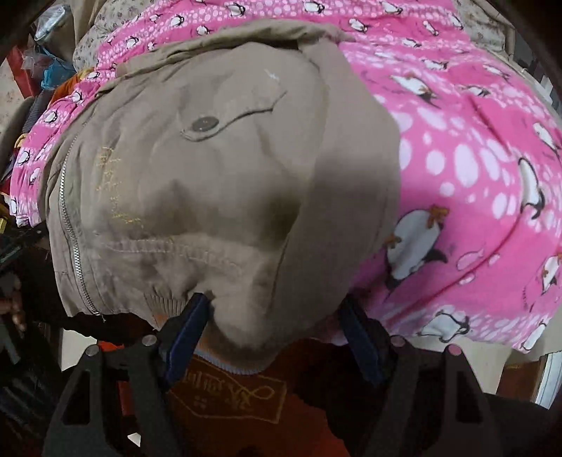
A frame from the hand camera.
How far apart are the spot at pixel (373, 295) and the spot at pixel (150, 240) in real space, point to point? 5.0 in.
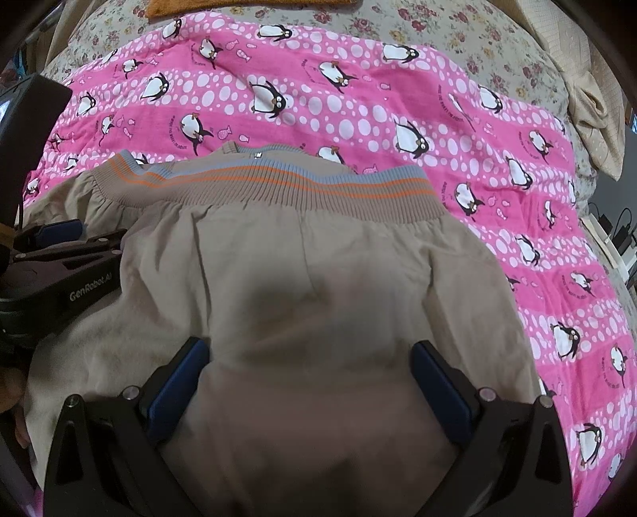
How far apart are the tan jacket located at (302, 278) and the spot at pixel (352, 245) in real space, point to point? 1.5 in.
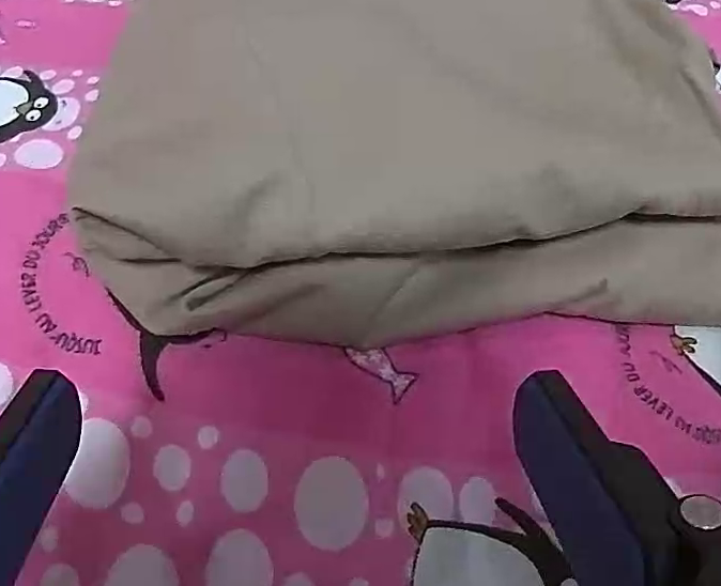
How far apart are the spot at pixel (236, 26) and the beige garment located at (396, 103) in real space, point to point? 2.3 in.
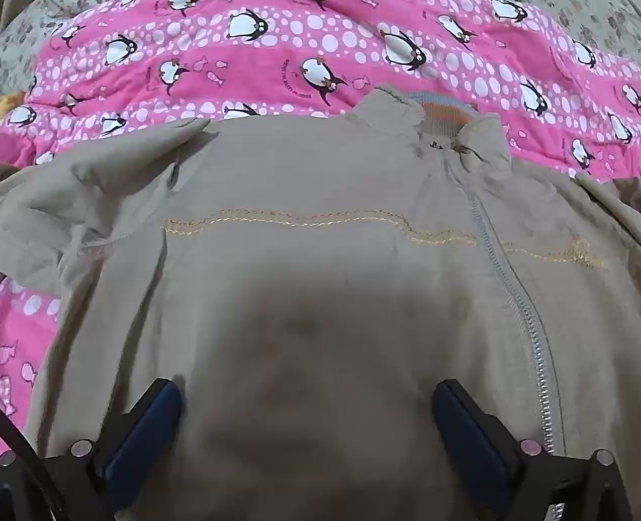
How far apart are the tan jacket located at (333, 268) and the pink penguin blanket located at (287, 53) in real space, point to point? 11.8 in.
